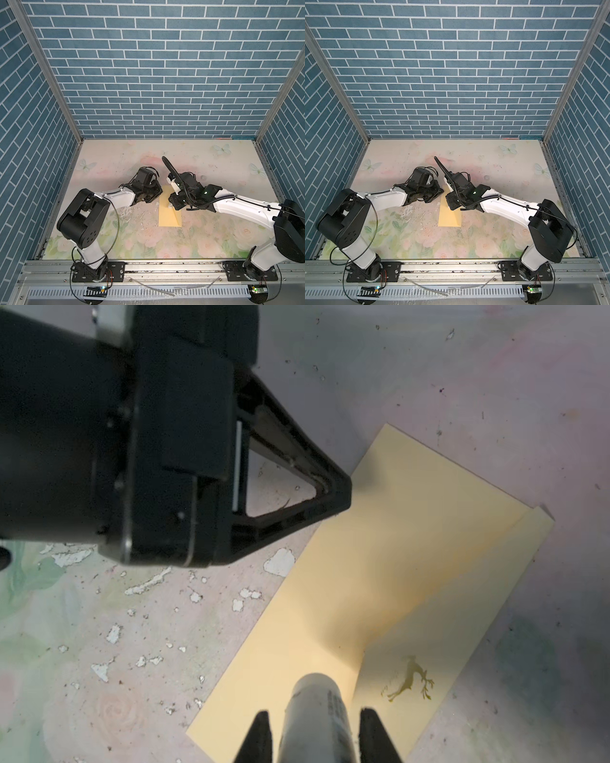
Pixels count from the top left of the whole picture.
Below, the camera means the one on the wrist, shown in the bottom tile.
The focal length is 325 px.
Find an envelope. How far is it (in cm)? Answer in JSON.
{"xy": [368, 564], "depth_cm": 19.7}
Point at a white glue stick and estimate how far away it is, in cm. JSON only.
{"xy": [317, 743], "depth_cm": 7.8}
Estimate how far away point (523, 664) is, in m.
0.175
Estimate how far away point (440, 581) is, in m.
0.188
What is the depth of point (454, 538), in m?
0.190
